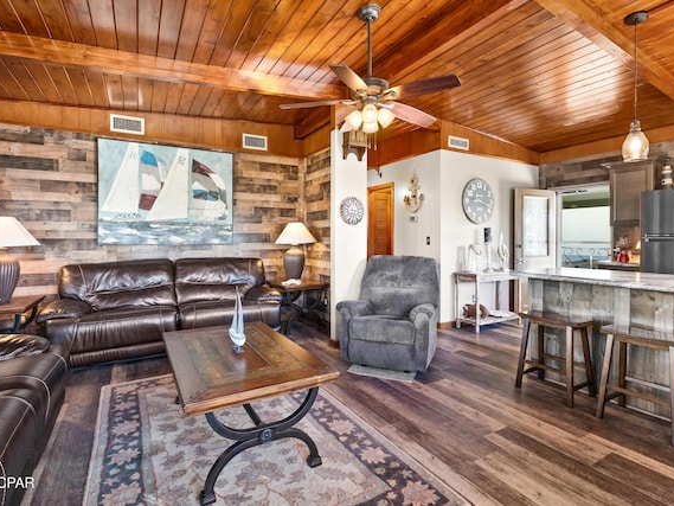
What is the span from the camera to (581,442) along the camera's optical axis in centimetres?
222

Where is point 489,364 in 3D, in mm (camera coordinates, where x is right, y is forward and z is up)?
(1467, 3581, -1073)

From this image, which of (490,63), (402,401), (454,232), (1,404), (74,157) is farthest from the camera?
(454,232)

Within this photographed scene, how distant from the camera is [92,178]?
4.20m

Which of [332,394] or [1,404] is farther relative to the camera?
[332,394]

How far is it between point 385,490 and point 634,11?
351 cm

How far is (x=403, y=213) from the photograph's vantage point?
5.70 metres

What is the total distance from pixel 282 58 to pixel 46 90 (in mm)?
2555

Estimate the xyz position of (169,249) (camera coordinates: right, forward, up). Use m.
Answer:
(-2.12, 4.61, 0.04)

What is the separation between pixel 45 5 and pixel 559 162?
252 inches

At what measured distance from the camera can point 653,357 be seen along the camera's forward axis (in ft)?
8.53

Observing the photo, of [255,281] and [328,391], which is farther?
[255,281]

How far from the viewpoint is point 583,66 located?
11.5ft

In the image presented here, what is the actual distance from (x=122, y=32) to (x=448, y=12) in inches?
99.0

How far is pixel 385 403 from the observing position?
2.72 metres

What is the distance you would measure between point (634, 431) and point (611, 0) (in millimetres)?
2839

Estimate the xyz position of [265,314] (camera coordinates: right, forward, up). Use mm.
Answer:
(-791, 4048, -681)

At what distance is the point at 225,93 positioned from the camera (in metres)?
4.03

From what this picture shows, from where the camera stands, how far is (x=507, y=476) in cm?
190

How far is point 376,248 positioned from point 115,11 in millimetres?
5192

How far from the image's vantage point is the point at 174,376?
195 cm

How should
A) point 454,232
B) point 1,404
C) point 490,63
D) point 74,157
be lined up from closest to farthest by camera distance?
point 1,404 < point 490,63 < point 74,157 < point 454,232
